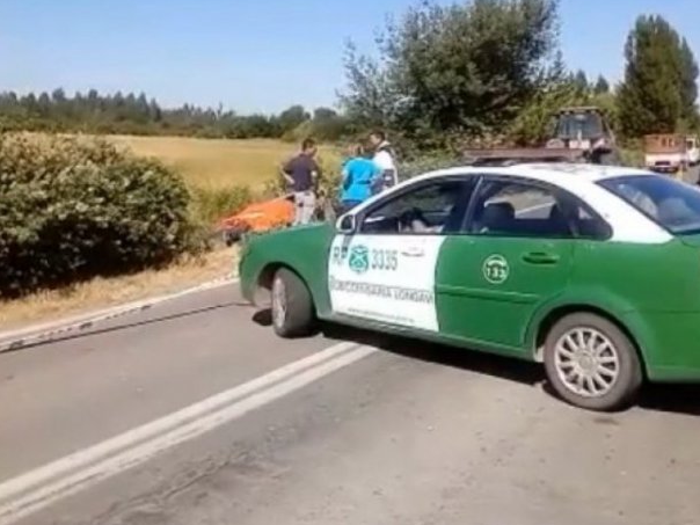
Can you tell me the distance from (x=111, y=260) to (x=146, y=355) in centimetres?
444

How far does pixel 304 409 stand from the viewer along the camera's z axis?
602cm

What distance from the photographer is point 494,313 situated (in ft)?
20.8

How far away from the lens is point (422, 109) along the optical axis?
92.8 feet

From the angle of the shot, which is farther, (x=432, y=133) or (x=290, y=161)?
(x=432, y=133)

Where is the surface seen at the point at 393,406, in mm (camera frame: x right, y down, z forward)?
(276, 911, 6078)

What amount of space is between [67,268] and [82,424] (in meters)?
5.54

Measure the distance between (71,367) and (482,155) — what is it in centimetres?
1439

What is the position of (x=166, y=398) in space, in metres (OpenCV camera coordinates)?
(-1.21, 0.89, 6.34)

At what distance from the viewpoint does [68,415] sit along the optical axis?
5968 mm

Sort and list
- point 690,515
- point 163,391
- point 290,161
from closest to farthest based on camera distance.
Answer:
point 690,515 < point 163,391 < point 290,161

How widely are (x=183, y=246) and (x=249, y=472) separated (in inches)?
346

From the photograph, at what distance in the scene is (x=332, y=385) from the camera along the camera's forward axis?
21.7 feet

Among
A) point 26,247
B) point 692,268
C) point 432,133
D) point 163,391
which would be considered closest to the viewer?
point 692,268

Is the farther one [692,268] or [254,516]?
[692,268]

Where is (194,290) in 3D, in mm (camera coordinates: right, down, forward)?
(-1836, 327, 11342)

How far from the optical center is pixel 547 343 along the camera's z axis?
6.15 metres

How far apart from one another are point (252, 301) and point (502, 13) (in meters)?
21.6

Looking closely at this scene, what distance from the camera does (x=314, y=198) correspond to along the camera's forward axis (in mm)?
15568

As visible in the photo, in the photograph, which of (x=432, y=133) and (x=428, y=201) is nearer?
(x=428, y=201)

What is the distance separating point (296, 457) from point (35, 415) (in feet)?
6.16

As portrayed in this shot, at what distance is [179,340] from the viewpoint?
8.31m

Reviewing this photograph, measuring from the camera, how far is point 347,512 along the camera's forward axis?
4.35m
